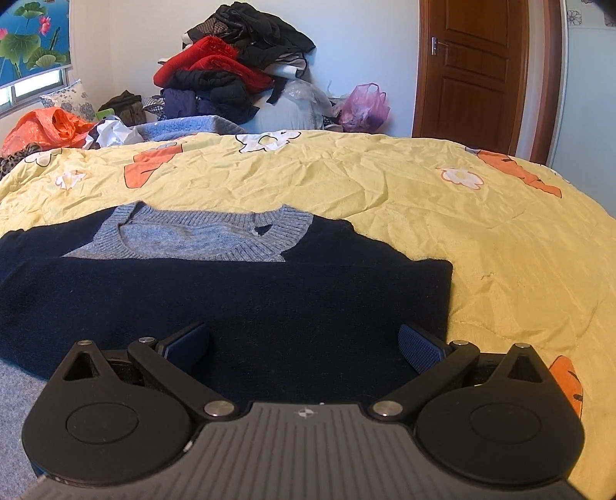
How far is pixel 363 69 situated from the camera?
170.3cm

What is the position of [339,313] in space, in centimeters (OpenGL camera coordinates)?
(1.9, -3.0, -15.0)

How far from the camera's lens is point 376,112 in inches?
63.98

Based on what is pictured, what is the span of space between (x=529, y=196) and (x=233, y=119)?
1.456 meters

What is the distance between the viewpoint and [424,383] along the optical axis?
6.6 centimetres

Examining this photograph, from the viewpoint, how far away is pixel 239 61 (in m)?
1.306

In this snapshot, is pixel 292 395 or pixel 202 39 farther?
pixel 202 39

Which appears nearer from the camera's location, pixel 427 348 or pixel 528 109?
pixel 427 348

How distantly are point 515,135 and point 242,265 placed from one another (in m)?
2.478

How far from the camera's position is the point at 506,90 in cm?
148.9

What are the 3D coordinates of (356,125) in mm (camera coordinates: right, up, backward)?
(330, 827, -1653)

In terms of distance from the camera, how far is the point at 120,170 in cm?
35.6

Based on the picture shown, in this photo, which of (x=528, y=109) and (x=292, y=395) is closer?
(x=292, y=395)

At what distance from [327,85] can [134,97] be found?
1.722m

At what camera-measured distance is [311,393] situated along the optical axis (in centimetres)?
11.1

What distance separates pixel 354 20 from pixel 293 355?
2.205 metres

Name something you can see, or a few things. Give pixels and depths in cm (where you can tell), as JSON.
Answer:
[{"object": "orange plastic bag", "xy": [50, 127]}, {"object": "light blue knitted collar", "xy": [200, 235], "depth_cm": 22.6}, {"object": "wooden door", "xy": [473, 69], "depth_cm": 147.6}, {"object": "yellow flowered quilt", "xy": [385, 192], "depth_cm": 27.9}, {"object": "pink bag", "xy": [365, 104], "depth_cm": 157.9}, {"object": "navy sweater", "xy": [231, 292]}]

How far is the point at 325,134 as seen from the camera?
17.26 inches
